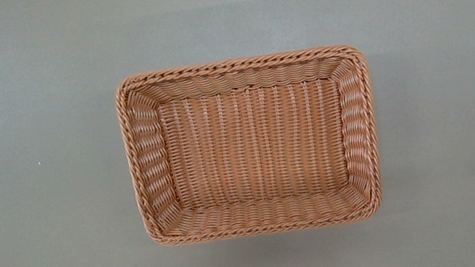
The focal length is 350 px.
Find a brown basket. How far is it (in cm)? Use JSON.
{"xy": [259, 144], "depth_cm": 53.1}
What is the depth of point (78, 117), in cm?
52.3
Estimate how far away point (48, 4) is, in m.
0.493
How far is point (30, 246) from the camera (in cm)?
56.0
